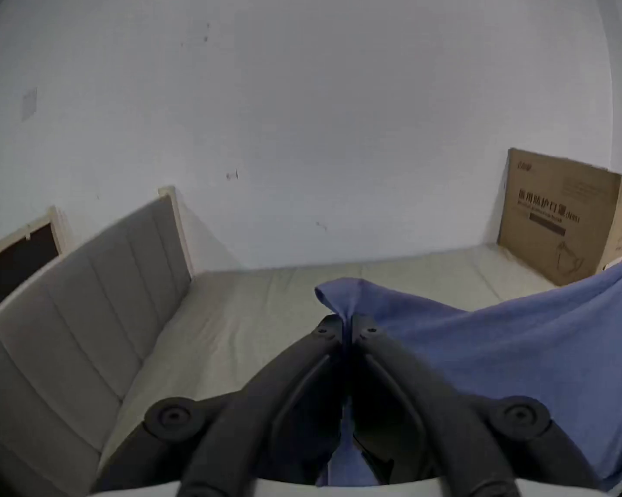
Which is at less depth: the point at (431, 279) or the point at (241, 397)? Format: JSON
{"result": "point at (241, 397)"}
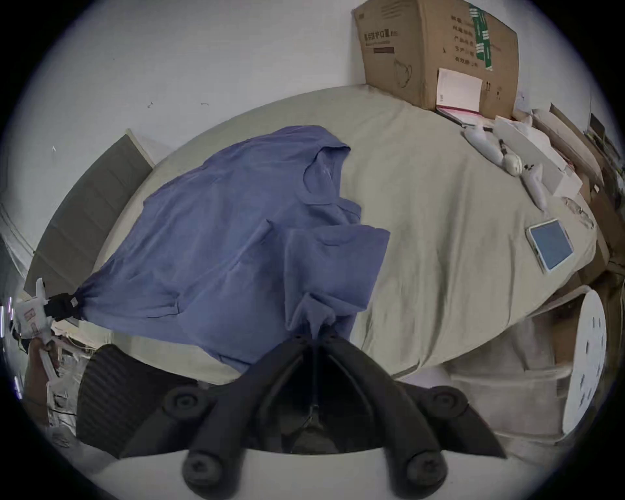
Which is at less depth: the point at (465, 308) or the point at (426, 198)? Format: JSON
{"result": "point at (465, 308)"}
